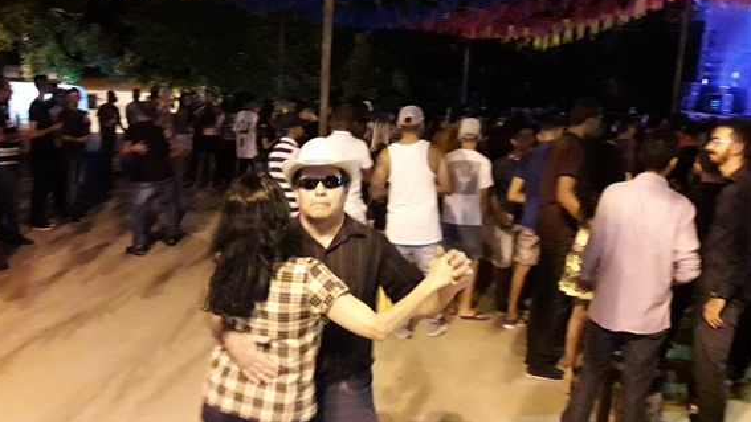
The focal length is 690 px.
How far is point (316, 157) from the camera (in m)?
2.152
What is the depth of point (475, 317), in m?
5.655
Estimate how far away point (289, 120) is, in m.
5.578
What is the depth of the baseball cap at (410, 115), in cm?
507.0
